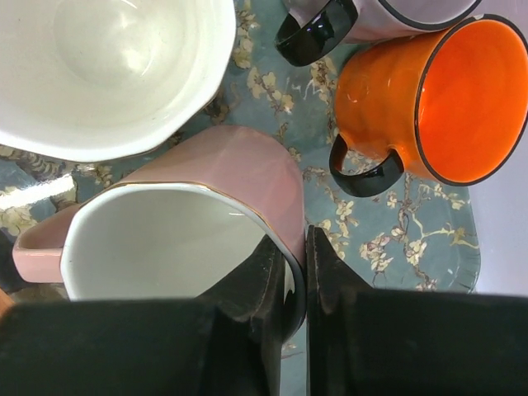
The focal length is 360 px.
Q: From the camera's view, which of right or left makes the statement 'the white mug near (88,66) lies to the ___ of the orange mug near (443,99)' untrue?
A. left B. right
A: B
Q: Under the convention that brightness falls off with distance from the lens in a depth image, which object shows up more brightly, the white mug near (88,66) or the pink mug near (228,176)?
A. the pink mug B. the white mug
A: A
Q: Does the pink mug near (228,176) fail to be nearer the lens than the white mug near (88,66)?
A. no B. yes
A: A
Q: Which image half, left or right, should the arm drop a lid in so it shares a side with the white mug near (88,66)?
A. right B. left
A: B
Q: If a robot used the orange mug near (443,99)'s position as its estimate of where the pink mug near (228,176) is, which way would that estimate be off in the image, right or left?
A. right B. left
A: A
